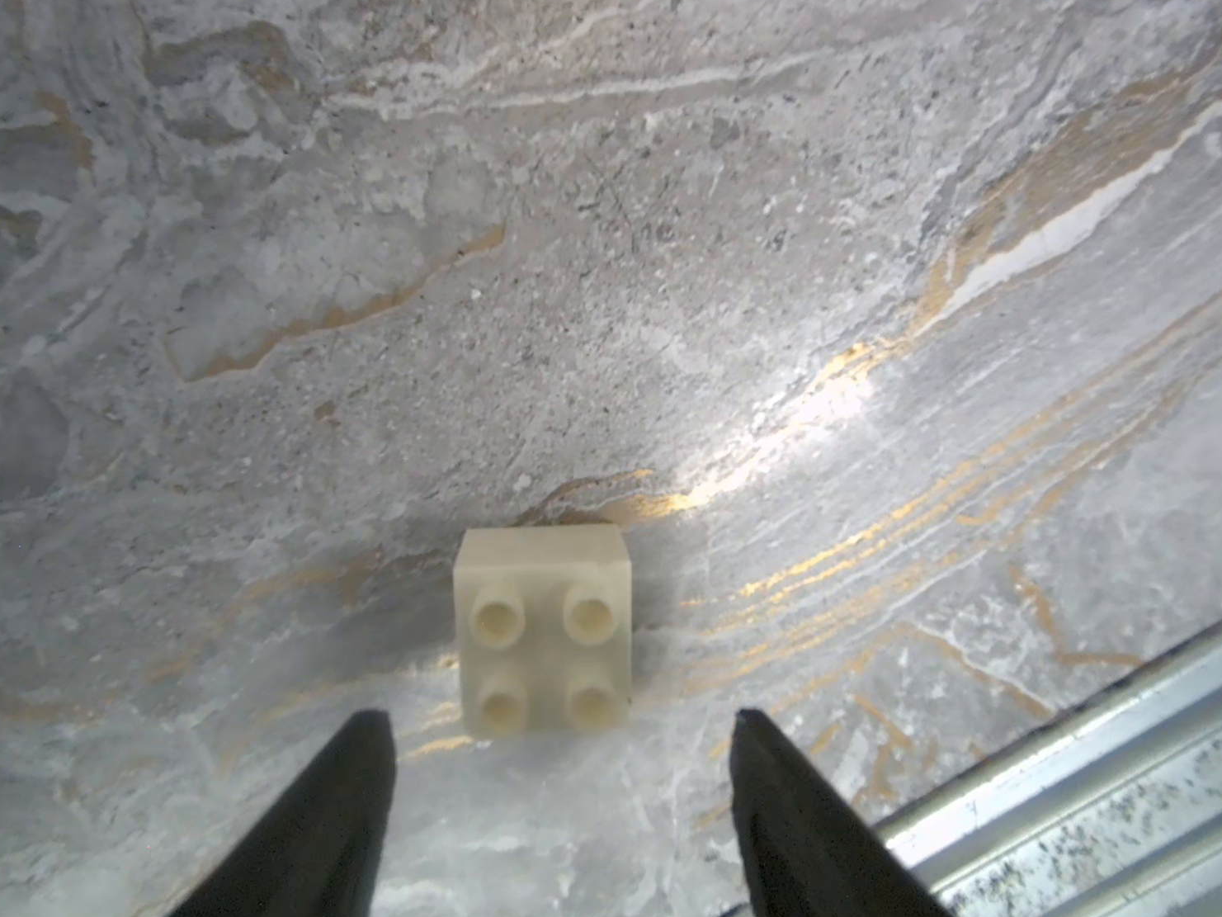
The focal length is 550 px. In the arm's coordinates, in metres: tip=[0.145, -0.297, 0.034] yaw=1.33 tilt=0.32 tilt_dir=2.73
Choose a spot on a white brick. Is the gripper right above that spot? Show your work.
White brick: at (544, 630)
Where the gripper would land: (560, 710)
Gap right in the picture: about -0.003 m
Gap up in the picture: about 0.015 m
Picture right, in the arm's axes = (cos(yaw), sin(yaw)) = (cos(1.33), sin(1.33)) = (0.238, 0.971)
Picture up, in the arm's axes = (-sin(yaw), cos(yaw)) = (-0.971, 0.238)
Move = gap right * picture right + gap up * picture up = -0.003 * (0.238, 0.971) + 0.015 * (-0.971, 0.238) = (-0.015, 0.001) m
Goal = tip + move = (0.145, -0.297) + (-0.015, 0.001) = (0.130, -0.296) m
Distance to move = sqrt((-0.015)^2 + 0.001^2) = 0.015 m
Lined up (within 0.02 m)? 0.015 < 0.02, so yes
